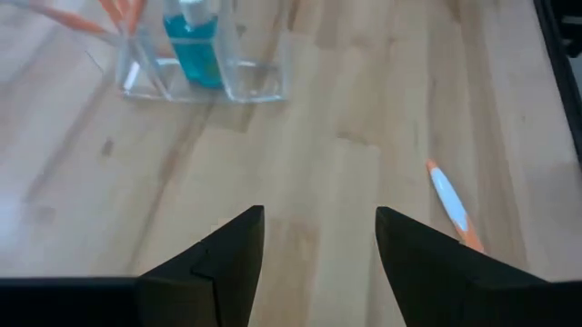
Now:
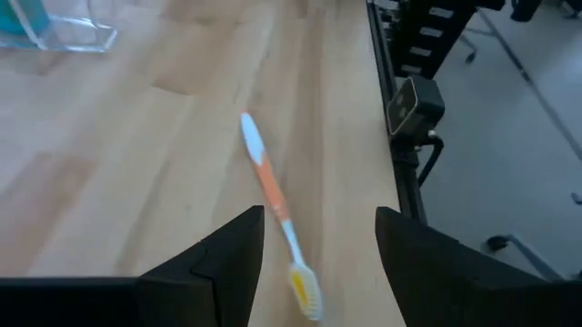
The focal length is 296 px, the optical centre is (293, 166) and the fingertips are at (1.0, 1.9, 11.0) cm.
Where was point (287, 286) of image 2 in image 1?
out of view
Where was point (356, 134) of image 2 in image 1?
[548, 184]
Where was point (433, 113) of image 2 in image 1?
out of view
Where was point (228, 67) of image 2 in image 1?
[398, 104]
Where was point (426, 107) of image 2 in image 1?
out of view
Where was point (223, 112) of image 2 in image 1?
[407, 162]
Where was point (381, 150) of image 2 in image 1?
[579, 204]
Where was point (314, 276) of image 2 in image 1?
out of view
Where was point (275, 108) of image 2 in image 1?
[456, 153]
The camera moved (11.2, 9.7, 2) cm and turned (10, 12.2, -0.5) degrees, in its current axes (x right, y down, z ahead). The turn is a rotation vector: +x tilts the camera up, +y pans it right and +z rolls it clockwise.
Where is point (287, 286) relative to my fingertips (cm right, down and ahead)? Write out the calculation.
In image 1: out of view, so can't triangulate
Estimated depth ≈ 18.4 cm
Right of the camera = (x - centre x) * depth / focal length = (287 - 293) * 18.4 / 296 = -0.4 cm
Down from the camera = (y - centre y) * depth / focal length = (286 - 166) * 18.4 / 296 = 7.5 cm
Offset = (right, down, depth) - fingertips = (-0.4, 7.5, 18.4) - (1.0, 1.9, 11.0) = (-1.4, 5.6, 7.4) cm
Would closing now pinch that exact spot? no
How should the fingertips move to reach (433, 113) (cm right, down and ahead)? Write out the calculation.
In image 1: out of view, so can't triangulate
Estimated depth ≈ 24.3 cm
Right of the camera = (x - centre x) * depth / focal length = (433 - 293) * 24.3 / 296 = 11.5 cm
Down from the camera = (y - centre y) * depth / focal length = (113 - 166) * 24.3 / 296 = -4.4 cm
Offset = (right, down, depth) - fingertips = (11.5, -4.4, 24.3) - (1.0, 1.9, 11.0) = (10.5, -6.3, 13.3) cm
Would closing now pinch that exact spot? no
